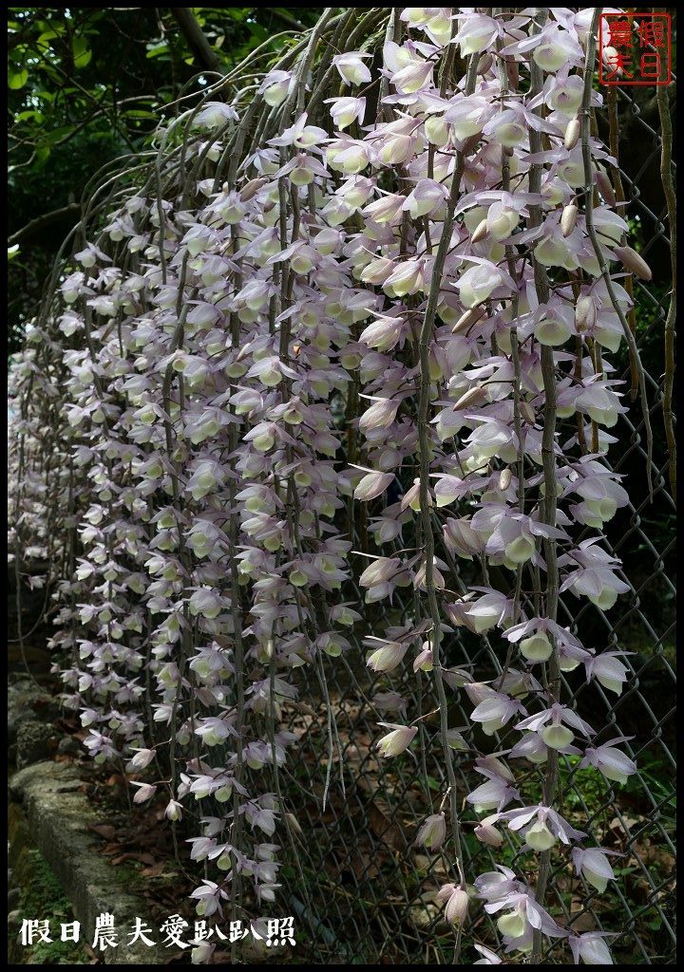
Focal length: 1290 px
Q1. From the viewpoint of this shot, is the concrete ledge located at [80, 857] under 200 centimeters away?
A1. Yes.

